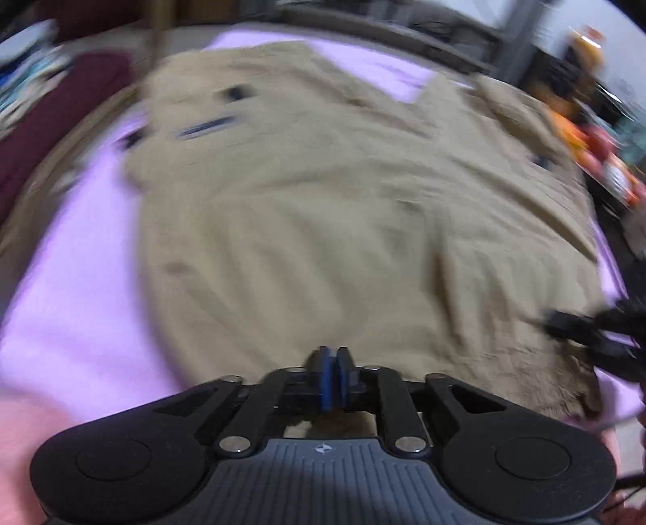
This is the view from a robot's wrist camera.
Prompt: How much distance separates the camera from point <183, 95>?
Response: About 255 millimetres.

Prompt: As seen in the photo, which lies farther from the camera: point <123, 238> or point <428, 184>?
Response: Point <428, 184>.

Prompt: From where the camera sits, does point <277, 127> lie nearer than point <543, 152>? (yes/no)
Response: yes

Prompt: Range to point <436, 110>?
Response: That's 331 millimetres.

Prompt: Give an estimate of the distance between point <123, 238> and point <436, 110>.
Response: Straight line: 388 millimetres.

